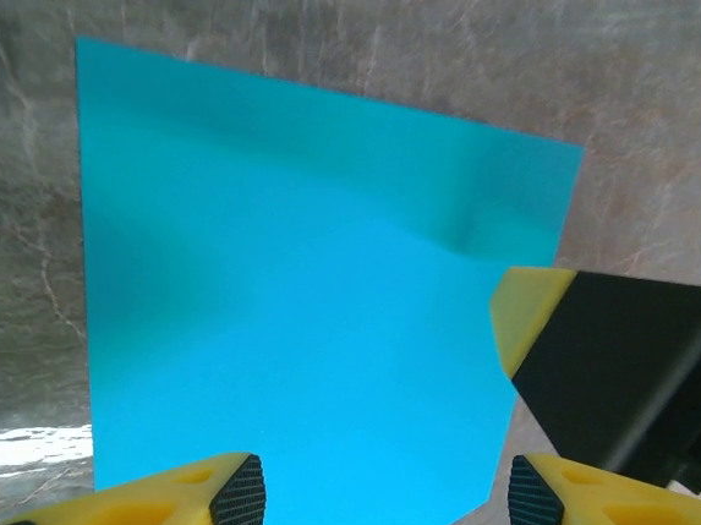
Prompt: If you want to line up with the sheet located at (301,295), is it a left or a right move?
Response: Left.

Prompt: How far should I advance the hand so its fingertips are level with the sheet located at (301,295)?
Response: 5.1 centimetres.

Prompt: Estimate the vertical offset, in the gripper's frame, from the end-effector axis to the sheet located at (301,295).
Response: Up 1.4 centimetres.

